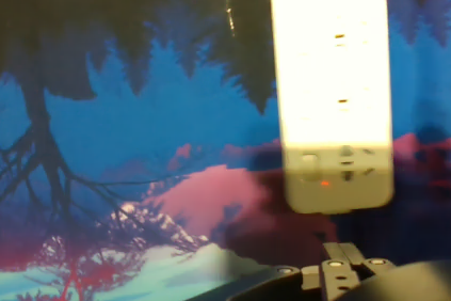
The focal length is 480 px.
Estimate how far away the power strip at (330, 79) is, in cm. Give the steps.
Physical size ≈ 7.3 cm
Opposite edges: (277, 82), (390, 76)
Apparent size = √((390 - 277)² + (82 - 76)²) = 113 px
Distance from the camera = focal length · physical size / apparent size = 480 · 7.3 / 113 = 31.0 cm
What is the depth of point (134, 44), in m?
0.337
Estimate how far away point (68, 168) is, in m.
0.352
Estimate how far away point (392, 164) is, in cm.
35.3
